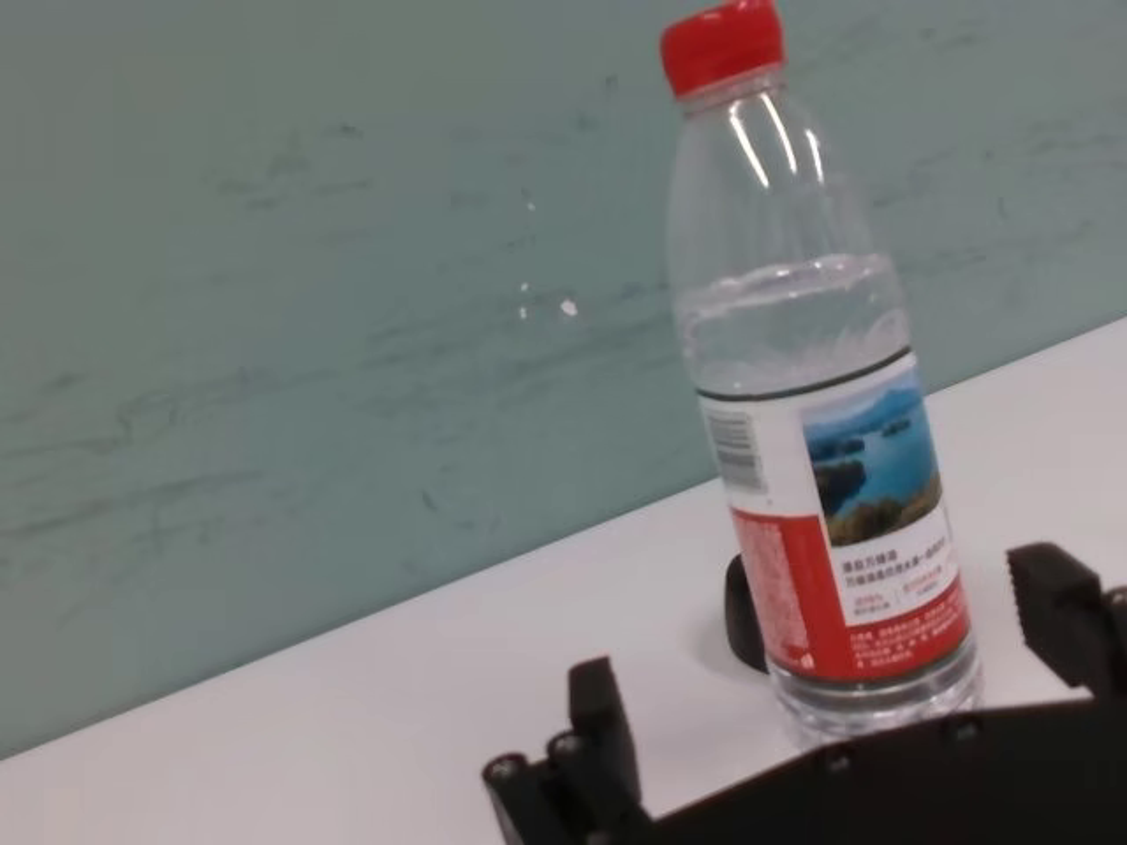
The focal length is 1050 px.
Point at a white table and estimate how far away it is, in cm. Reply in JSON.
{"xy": [407, 706], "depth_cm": 45.0}
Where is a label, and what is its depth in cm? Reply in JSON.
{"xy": [844, 537], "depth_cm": 29.2}
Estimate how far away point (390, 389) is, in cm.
54.9
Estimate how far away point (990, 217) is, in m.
0.669
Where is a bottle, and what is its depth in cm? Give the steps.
Position in the image: (814, 389)
Edge pixels: (696, 394), (909, 339)
Span in the image = sqrt((909 - 696)^2 + (394 - 339)^2) = 220 px
True span ≈ 6.0 cm
Distance = focal length * true span / span in the image = 1050 * 6.0 / 220 = 28.6 cm
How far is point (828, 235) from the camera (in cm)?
28.3
